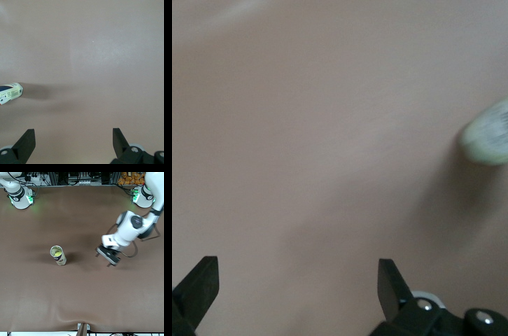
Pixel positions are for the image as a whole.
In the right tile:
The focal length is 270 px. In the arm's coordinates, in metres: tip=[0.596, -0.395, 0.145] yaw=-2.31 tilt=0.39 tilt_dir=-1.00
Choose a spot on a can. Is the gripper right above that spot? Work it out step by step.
Can: pixel (502, 130)
Spot straight below the gripper: (294, 263)
Gap right in the image ≈ 0.228 m
Gap up in the image ≈ 0.137 m
Image right, in the arm's axes = (cos(yaw), sin(yaw)) = (cos(-2.31), sin(-2.31)) = (-0.674, -0.739)
Image up, in the arm's axes = (-sin(yaw), cos(yaw)) = (0.739, -0.674)
Move = gap right × image right + gap up × image up = 0.228 × (-0.674, -0.739) + 0.137 × (0.739, -0.674) = (-0.052, -0.261) m
Goal = tip + move = (0.596, -0.395) + (-0.052, -0.261) = (0.544, -0.656) m
Distance to move = √((-0.052)² + (-0.261)²) = 0.266 m
Lined up (within 0.02 m)? 0.266 ≥ 0.02, so no
